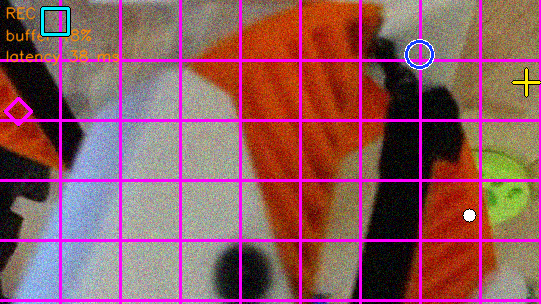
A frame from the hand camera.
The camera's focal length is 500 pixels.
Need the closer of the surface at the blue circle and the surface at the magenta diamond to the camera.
The surface at the blue circle

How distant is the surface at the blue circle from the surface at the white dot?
44 mm

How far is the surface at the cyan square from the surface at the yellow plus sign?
337 mm

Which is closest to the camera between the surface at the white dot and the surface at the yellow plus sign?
The surface at the white dot

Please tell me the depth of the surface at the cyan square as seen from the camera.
378 mm

